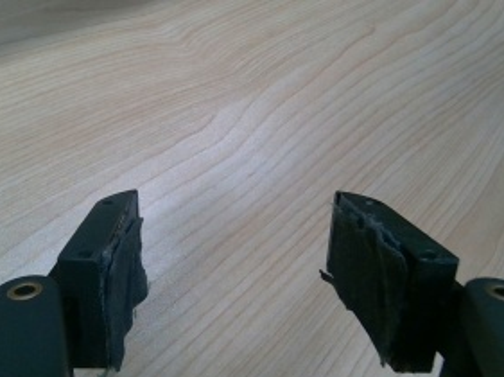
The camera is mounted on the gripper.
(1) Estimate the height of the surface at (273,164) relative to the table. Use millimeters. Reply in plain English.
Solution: Its height is 0 mm.
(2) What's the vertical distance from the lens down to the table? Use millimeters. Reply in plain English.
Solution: It's 139 mm up.
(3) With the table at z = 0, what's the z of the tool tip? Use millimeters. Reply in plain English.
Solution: The tips are 45 mm up.
